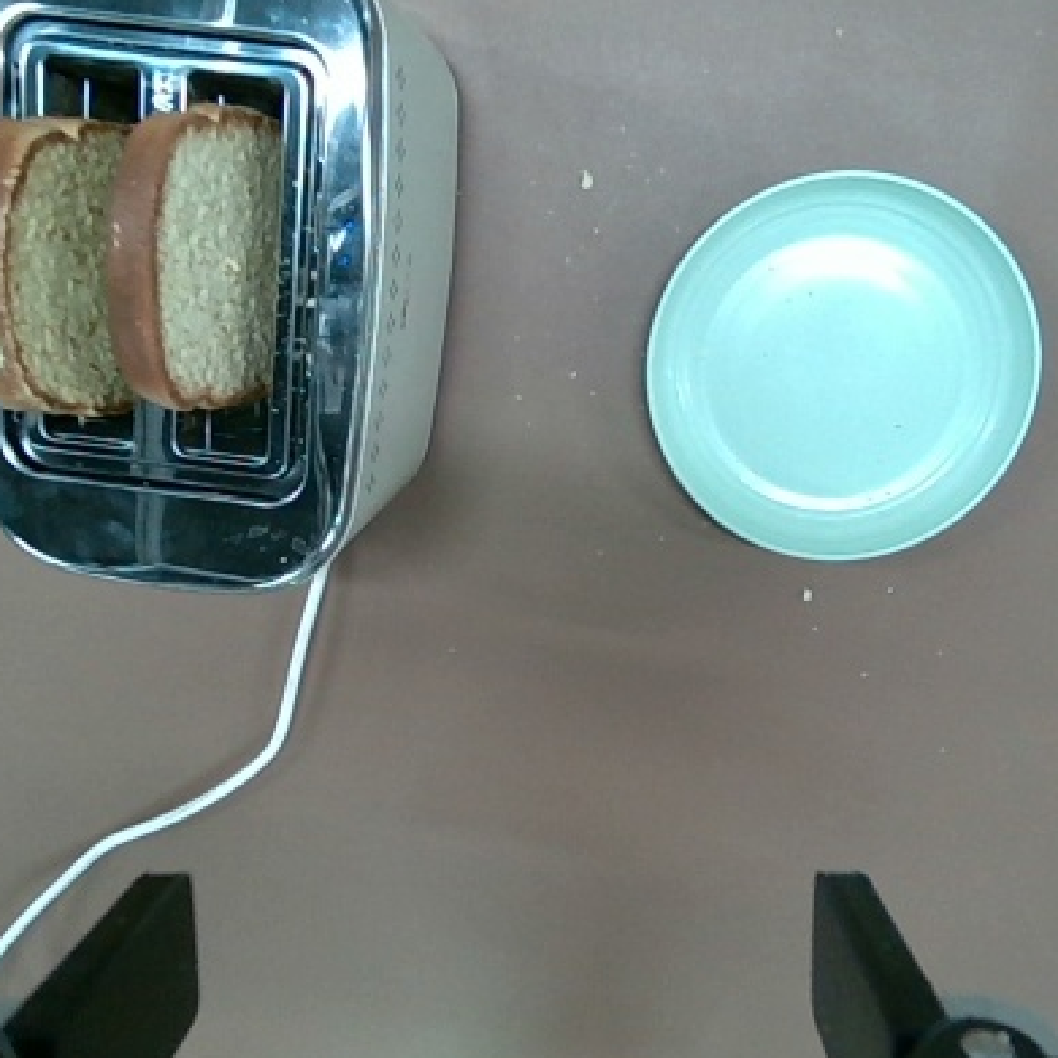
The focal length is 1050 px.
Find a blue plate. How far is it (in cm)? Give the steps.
Location: (845, 339)
Endpoints: (648, 365), (1040, 365)
Apparent size = 1040 - 648 = 392 px
Physical size: about 19.8 cm
Depth = focal length * physical size / apparent size = 1050 * 19.8 / 392 = 53.0 cm
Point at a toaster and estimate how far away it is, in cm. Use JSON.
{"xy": [152, 1], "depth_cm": 35.9}
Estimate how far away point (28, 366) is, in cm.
36.0
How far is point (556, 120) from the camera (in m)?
0.535
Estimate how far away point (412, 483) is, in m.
0.582
